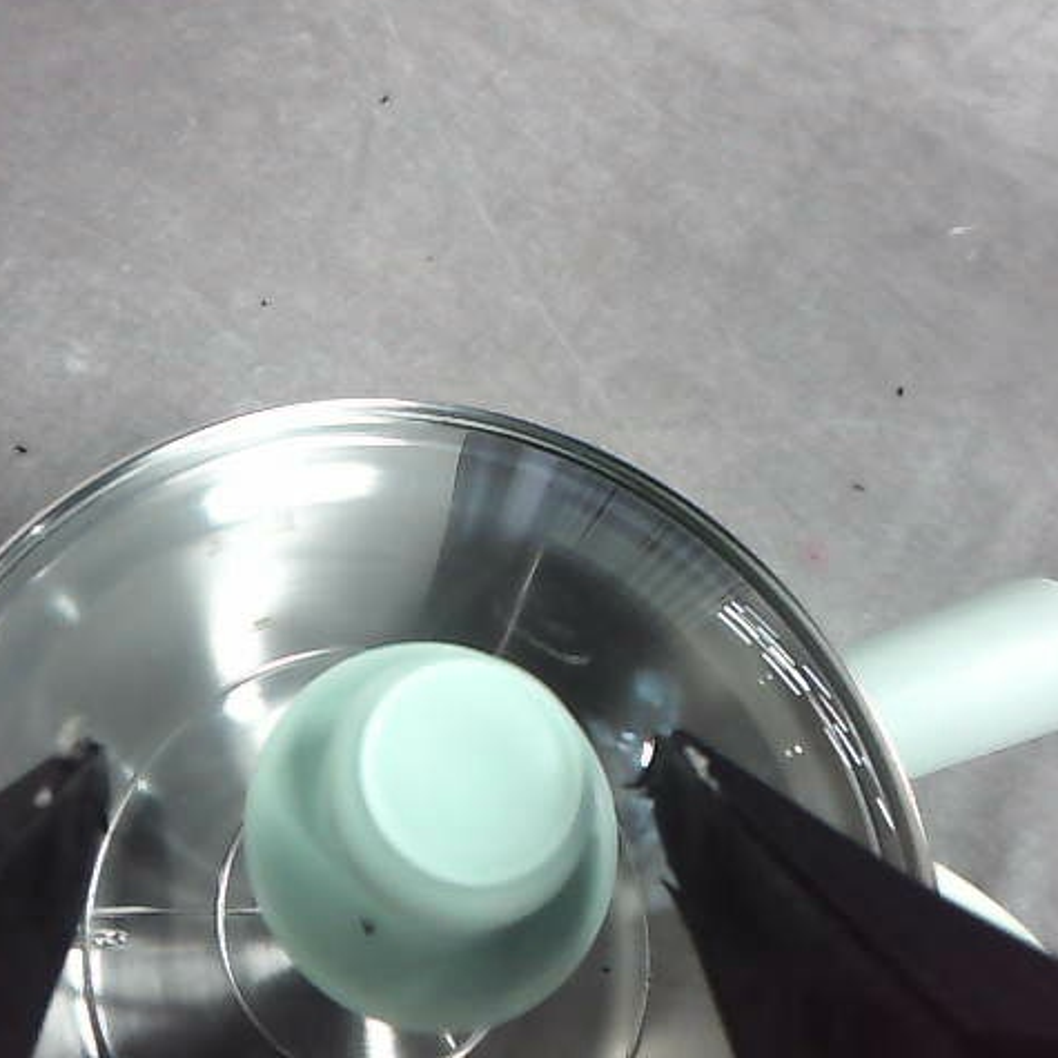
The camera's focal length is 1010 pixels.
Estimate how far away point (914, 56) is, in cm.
50.0
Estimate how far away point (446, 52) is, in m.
0.460
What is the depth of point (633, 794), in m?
0.190
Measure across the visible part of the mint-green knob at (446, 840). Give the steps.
True span ~ 4.9 cm
Edge pixels: (243, 813), (616, 863)
Span in the image = sqrt((616 - 243)**2 + (863 - 813)**2) = 376 px
